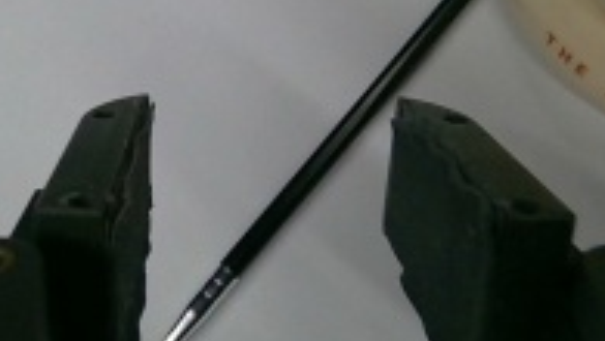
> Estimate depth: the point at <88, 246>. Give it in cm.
7.1 cm.
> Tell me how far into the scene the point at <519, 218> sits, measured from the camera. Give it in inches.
3.0 in.
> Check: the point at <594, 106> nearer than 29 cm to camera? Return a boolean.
True
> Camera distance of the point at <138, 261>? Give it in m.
0.088 m.
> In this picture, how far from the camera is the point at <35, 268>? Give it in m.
0.066 m.
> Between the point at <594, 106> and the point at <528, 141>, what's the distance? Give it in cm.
1.7 cm.
